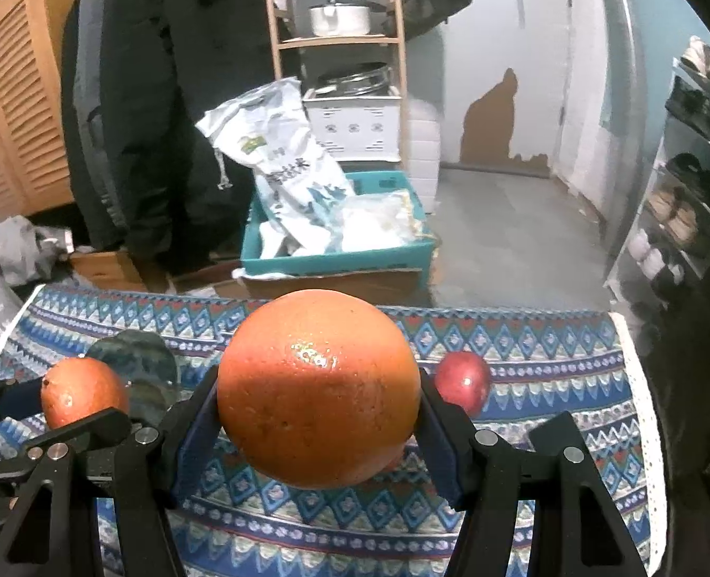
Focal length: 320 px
estimated 3D distance, the point at (276, 505) to the point at (252, 523) = 32 millimetres
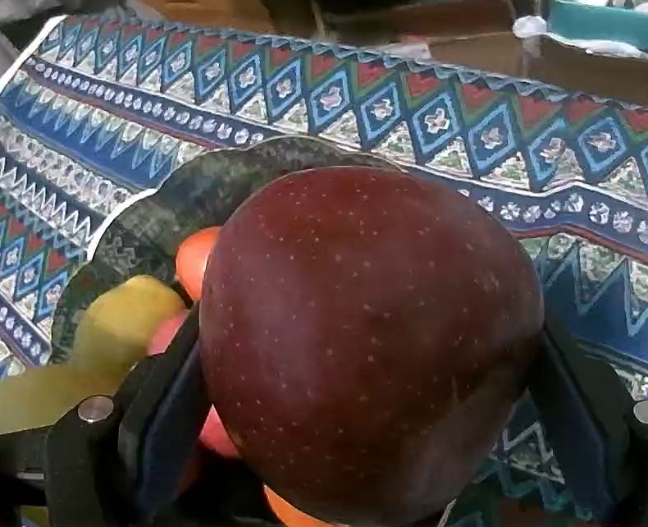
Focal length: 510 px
estimated 3D distance, the point at (499, 8) to the point at (52, 69) = 553 millimetres
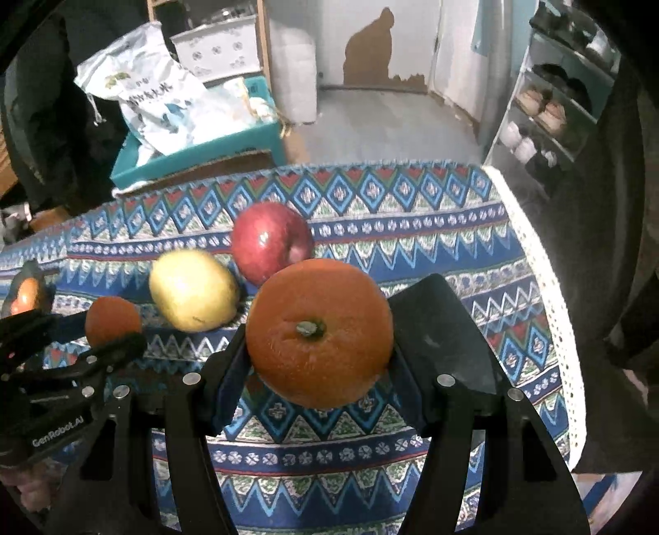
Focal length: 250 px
estimated 3D distance, the point at (486, 303) to the point at (474, 331) = 34 millimetres
